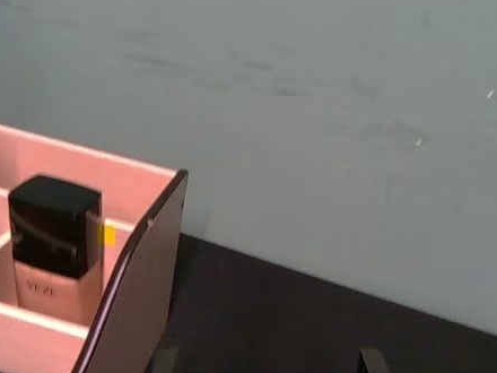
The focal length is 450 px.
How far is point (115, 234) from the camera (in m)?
0.240
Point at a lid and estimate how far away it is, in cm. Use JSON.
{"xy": [55, 219], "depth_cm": 20.8}
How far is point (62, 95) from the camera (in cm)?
44.3
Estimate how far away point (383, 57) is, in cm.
35.1
